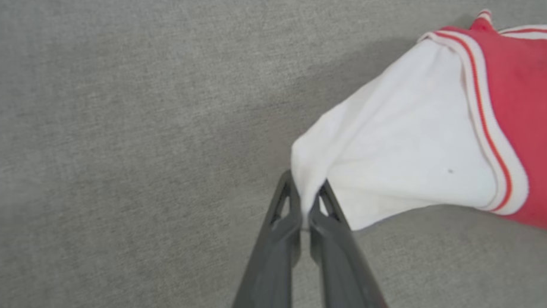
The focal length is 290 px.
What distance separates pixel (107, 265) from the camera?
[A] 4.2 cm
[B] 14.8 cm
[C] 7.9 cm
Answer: [B] 14.8 cm
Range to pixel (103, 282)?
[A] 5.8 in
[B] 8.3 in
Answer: [A] 5.8 in
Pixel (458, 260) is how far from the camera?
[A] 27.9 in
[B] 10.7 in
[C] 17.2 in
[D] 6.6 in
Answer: [D] 6.6 in
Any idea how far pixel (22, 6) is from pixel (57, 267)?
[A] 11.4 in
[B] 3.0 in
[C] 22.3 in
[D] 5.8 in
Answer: [D] 5.8 in
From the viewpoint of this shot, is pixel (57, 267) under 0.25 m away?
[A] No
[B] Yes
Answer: [B] Yes
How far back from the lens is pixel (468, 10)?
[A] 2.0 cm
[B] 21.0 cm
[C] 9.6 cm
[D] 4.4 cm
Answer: [B] 21.0 cm
